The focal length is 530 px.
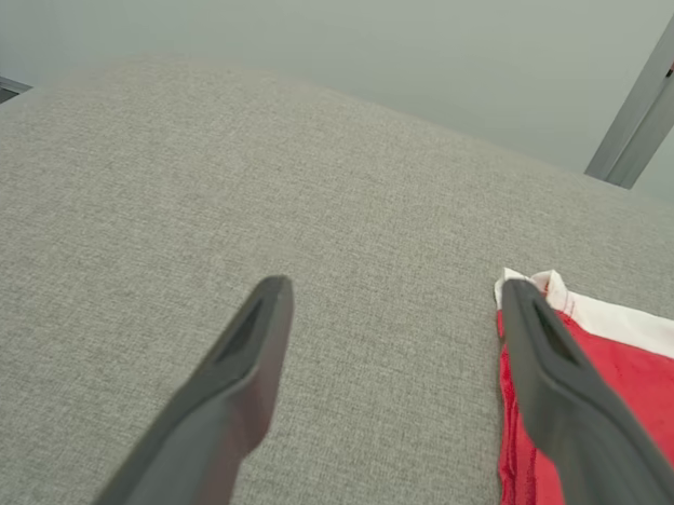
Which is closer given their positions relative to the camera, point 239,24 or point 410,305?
point 410,305

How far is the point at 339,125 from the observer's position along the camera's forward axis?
404 millimetres

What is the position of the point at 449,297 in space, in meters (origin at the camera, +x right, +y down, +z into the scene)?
(0.060, 0.023, 0.272)

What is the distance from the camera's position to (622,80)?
2.153ft

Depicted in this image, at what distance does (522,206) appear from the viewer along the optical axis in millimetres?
359

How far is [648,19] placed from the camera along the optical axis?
60.9 cm

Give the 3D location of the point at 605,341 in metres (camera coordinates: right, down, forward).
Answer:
(0.135, 0.045, 0.252)

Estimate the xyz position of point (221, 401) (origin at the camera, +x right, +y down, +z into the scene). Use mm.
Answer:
(-16, 22, 77)

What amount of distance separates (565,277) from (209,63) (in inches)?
13.63

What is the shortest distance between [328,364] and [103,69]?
1.098 ft

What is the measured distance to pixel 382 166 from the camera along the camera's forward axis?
363 millimetres

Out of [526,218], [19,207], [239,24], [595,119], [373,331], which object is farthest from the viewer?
[239,24]

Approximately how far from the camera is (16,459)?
7.22 inches

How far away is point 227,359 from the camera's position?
84 millimetres

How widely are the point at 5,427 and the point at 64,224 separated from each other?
11.1cm

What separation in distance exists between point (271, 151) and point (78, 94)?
5.86 inches

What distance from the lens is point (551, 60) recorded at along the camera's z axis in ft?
2.189

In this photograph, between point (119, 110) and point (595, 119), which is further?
point (595, 119)

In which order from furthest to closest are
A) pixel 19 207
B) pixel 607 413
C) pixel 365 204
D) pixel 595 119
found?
1. pixel 595 119
2. pixel 365 204
3. pixel 19 207
4. pixel 607 413

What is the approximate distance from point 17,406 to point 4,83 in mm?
938

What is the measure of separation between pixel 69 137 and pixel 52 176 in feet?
0.150

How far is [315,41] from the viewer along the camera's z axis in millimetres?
745

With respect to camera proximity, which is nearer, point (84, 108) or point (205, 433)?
point (205, 433)
